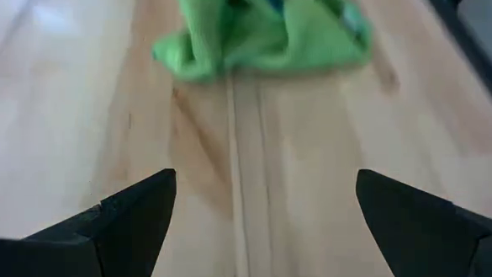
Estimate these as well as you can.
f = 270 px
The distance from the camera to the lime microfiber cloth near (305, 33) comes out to 22.3 cm.
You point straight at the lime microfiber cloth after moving 4.2 cm right and 5.7 cm up.
